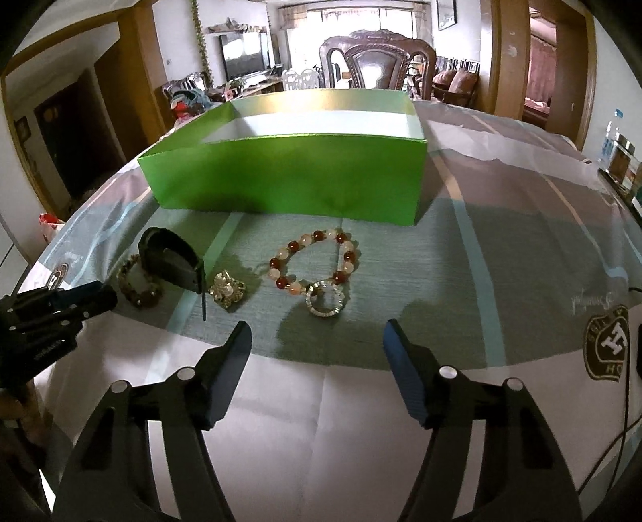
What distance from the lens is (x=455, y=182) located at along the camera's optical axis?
22.6cm

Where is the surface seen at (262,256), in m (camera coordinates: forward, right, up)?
(0.181, -0.041, 0.003)

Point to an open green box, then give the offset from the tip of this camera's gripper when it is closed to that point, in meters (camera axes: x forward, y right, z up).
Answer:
[289, 177], offset (0.049, -0.022, 0.100)

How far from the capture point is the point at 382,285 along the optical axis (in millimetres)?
154

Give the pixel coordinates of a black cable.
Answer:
(626, 428)

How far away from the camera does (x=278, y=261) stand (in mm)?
171

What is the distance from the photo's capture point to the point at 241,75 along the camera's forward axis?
3.37 m

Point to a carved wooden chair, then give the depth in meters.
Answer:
(377, 60), 0.674 meters

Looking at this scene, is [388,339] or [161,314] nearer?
[388,339]

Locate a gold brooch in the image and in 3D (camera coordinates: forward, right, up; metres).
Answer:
(229,290), at (0.146, -0.055, -0.018)

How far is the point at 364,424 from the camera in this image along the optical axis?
0.10 meters

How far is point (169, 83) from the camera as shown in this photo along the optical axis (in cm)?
207.5

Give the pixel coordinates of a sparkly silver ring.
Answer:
(326,299)

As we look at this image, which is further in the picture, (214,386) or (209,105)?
(209,105)

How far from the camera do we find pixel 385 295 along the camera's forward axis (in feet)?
0.49

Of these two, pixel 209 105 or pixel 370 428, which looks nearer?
pixel 370 428

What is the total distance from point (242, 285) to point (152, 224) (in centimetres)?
16.3

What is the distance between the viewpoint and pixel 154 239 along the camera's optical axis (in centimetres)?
17.0

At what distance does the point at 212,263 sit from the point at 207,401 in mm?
136

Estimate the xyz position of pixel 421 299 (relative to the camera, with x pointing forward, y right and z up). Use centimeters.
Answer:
(14.4, 6.5, -2.4)

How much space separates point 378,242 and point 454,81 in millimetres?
2784
